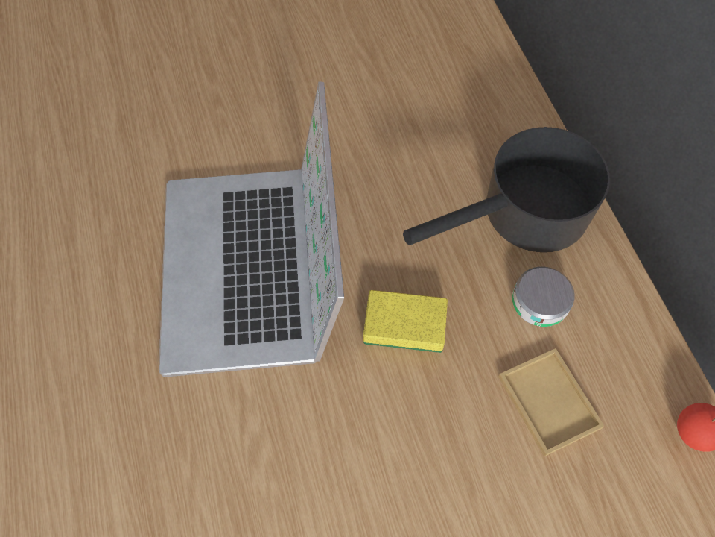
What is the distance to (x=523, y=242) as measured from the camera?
107.8 cm

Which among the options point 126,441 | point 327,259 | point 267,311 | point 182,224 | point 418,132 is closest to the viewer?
point 327,259

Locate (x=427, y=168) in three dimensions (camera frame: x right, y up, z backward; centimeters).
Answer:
(11.5, 16.5, -116.9)

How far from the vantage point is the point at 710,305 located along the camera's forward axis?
1.536 m

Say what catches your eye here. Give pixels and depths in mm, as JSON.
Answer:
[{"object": "sponge", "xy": [405, 321], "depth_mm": 1009}, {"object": "can", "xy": [543, 296], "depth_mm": 1019}]

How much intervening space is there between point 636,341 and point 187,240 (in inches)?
27.02

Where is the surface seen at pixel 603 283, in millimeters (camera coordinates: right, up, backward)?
(371, -22, -1067)

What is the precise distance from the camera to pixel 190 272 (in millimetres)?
1070

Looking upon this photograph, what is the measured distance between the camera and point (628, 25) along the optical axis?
1.552 m

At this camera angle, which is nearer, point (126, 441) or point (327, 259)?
point (327, 259)

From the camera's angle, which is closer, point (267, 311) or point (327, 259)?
point (327, 259)

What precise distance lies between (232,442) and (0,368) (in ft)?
1.174

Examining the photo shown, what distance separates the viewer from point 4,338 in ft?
3.397

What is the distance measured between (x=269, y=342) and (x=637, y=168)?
1.079 meters

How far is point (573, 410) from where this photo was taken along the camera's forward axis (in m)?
0.974

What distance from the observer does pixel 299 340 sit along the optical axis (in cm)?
101.6

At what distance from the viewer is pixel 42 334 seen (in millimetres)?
1038

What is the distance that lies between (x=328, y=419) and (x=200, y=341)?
21.5 cm
